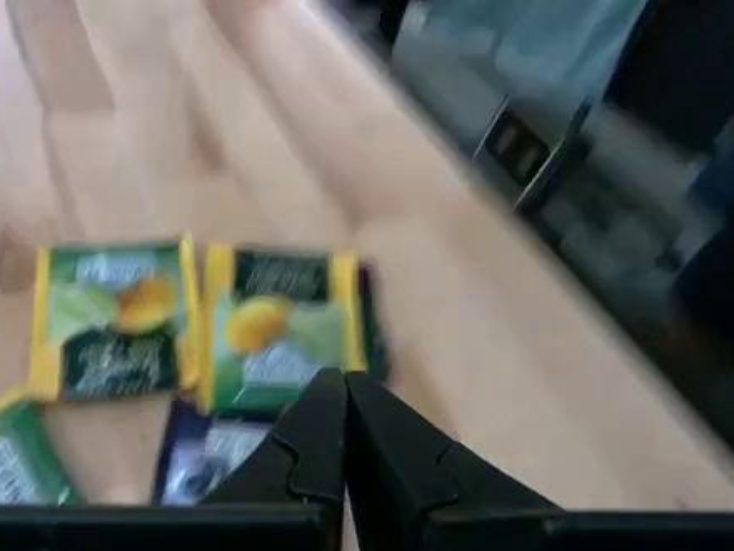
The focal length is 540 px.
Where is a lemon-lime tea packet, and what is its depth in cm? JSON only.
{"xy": [115, 328], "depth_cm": 21.3}
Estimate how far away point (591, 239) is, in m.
0.28
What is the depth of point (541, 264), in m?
0.28
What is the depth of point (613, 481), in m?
0.21
